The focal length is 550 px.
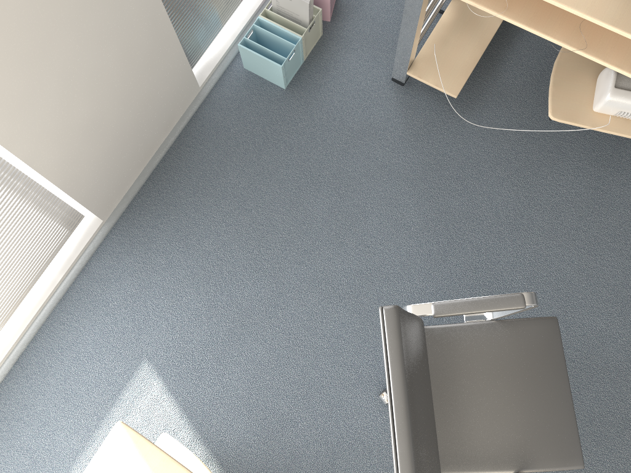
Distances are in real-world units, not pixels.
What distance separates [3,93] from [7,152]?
283 millimetres

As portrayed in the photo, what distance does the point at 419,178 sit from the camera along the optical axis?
2580 millimetres

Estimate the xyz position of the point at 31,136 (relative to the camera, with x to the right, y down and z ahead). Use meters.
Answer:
(-0.96, -0.34, 1.85)

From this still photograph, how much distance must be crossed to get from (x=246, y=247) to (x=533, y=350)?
4.26ft

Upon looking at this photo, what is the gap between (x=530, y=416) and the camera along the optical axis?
1761 millimetres

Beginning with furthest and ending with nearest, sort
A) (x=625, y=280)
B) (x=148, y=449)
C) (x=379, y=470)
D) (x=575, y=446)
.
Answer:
(x=625, y=280) → (x=379, y=470) → (x=575, y=446) → (x=148, y=449)

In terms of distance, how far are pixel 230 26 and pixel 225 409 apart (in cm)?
186

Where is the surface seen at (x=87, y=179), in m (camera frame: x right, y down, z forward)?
(-0.94, -0.23, 2.25)

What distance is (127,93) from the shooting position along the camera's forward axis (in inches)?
86.8

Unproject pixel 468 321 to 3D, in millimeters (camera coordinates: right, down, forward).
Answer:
(529, 293, 1888)

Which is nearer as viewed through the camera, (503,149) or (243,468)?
(243,468)

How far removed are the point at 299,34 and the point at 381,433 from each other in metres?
1.88

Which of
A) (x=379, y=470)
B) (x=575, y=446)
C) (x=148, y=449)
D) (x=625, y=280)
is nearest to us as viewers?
(x=148, y=449)

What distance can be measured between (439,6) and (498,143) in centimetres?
73

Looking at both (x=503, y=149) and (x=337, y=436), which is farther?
(x=503, y=149)

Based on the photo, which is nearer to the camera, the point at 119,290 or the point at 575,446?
the point at 575,446

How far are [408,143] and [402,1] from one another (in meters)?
0.81

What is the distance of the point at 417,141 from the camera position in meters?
2.63

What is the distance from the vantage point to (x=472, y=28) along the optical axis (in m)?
2.64

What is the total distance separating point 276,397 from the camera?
2.33m

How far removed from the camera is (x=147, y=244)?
8.32 feet

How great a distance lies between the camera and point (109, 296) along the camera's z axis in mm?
2475

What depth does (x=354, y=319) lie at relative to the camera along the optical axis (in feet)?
7.90
